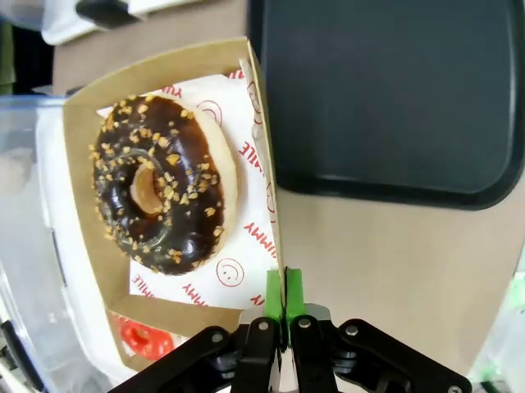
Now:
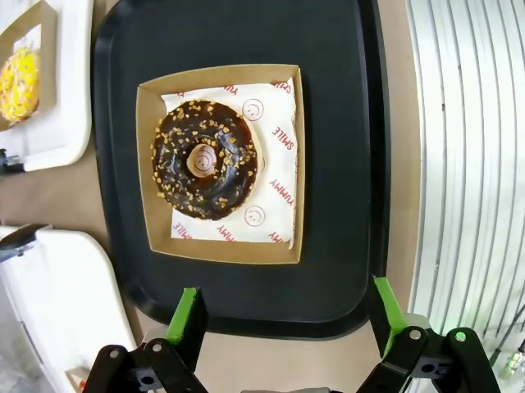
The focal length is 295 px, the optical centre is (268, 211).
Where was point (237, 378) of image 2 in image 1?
[357, 276]
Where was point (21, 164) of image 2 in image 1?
[122, 7]
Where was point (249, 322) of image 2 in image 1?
[397, 190]
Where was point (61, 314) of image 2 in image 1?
hidden
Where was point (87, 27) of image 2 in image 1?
out of view
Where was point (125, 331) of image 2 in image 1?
hidden
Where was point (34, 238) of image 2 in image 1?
hidden
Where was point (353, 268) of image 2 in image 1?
[500, 135]
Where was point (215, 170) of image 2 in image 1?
moved
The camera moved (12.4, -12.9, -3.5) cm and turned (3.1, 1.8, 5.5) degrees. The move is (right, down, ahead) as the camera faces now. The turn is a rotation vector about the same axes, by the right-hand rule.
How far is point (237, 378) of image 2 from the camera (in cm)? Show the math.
In image 1: (357, 276)
Lens distortion: too large to triangulate
Depth ≈ 31.5 cm
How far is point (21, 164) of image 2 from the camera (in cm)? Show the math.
In image 1: (122, 7)
Lens distortion: too large to triangulate
Depth ≈ 27.2 cm
